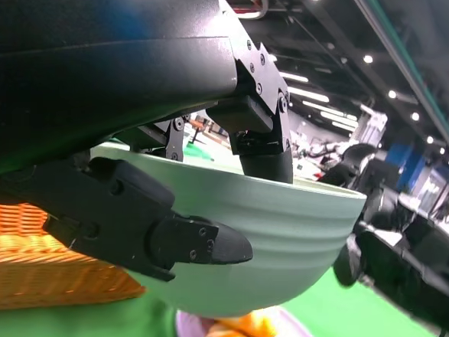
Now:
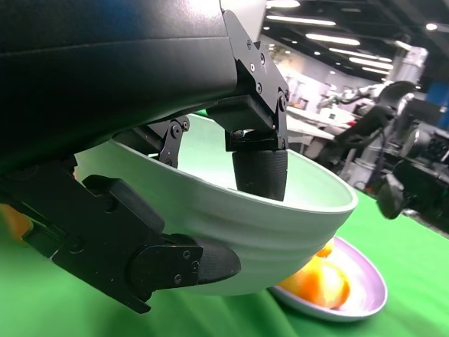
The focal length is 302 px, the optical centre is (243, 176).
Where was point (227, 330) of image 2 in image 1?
out of view
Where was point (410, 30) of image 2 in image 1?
[374, 93]
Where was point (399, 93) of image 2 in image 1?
[362, 154]
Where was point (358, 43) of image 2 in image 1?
[328, 100]
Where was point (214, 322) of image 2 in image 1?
out of view
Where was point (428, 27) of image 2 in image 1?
[390, 94]
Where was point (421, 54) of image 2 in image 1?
[382, 120]
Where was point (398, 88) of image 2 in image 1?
[361, 149]
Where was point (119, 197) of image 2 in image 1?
on the gripper
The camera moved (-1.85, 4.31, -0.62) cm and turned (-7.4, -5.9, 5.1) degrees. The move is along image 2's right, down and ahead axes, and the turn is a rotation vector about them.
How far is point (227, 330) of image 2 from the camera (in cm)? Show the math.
Same point in image 1: out of view, so can't triangulate
Depth by eye ≈ 27.2 cm
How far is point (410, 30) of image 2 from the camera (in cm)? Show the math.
Same point in image 1: (374, 93)
Lens distortion: small
With the camera's turn undone = (374, 93) rotated by (7.4, 5.9, -5.1) degrees = (410, 29)
Disparity in y = 29 - 30 = -1 px, too small to triangulate
Depth by eye ≈ 543.0 cm
